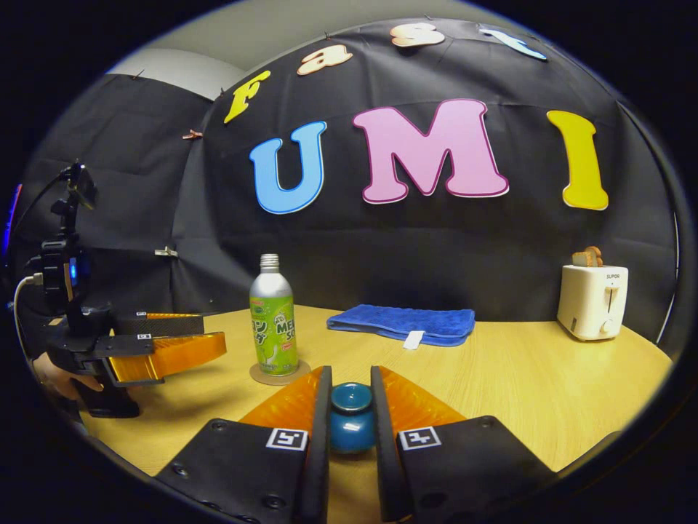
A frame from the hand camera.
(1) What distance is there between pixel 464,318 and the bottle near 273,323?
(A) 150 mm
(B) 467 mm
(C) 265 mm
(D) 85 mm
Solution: (B) 467 mm
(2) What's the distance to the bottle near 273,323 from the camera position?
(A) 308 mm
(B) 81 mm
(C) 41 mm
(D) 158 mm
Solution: (A) 308 mm
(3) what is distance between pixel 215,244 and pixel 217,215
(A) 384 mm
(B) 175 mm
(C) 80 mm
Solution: (B) 175 mm
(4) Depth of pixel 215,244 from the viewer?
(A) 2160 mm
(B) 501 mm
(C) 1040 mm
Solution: (C) 1040 mm
